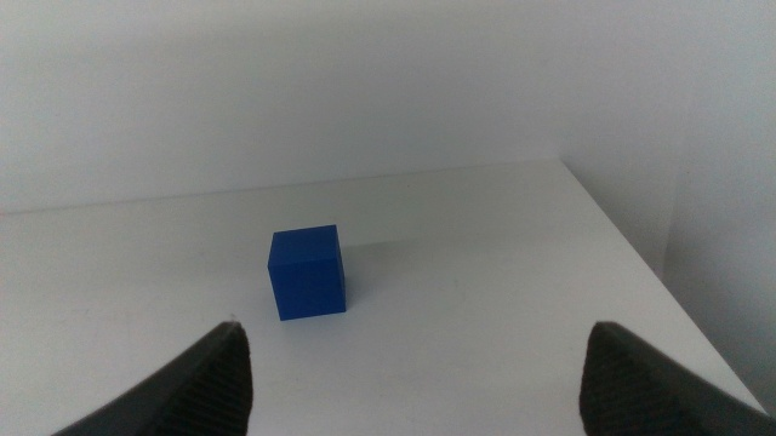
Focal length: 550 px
What width must the gripper clear to close on the blue cube?
0.052 m
